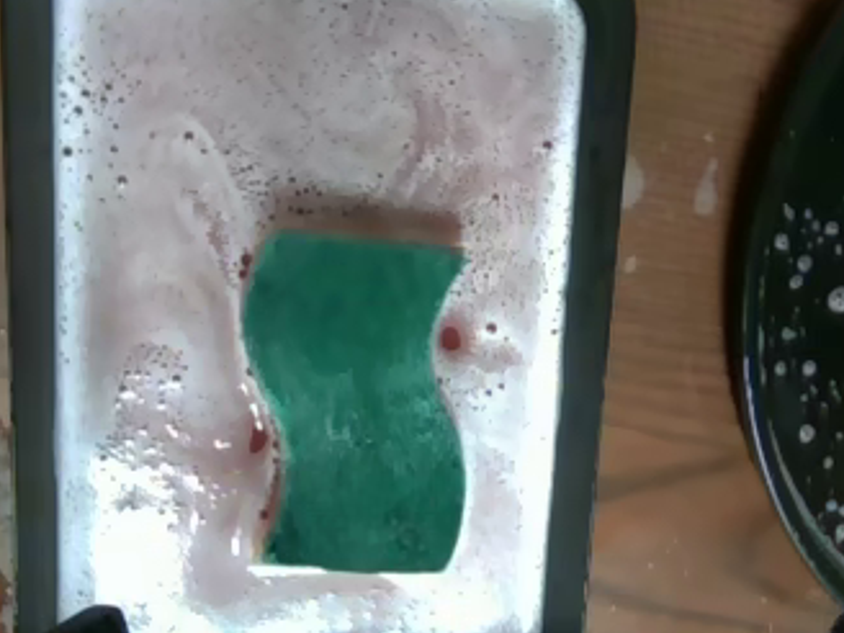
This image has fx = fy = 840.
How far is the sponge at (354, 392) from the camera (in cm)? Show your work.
Real size ~ 11.2 cm
Edge pixels: (353, 237), (356, 569)
Size in the image = sqrt((356 - 353)**2 + (569 - 237)**2) = 332 px
Distance = focal length * real size / size in the image = 840 * 11.2 / 332 = 28.3 cm
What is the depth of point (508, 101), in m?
0.294
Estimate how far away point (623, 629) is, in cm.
35.1
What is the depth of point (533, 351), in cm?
31.0
